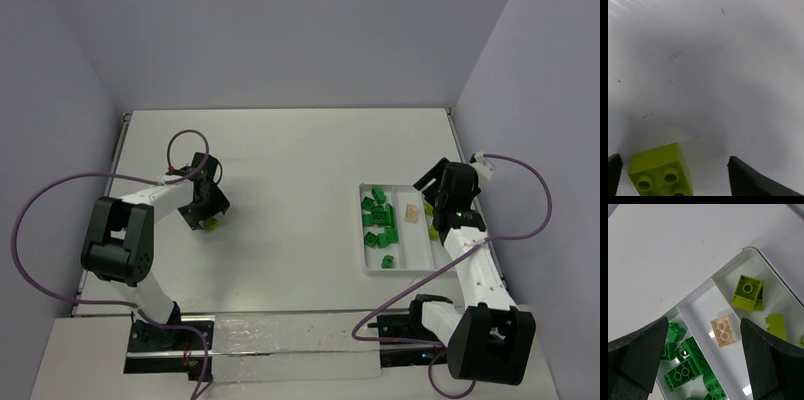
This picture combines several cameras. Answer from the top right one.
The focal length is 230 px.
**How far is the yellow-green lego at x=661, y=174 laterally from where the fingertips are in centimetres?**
0.7 cm left

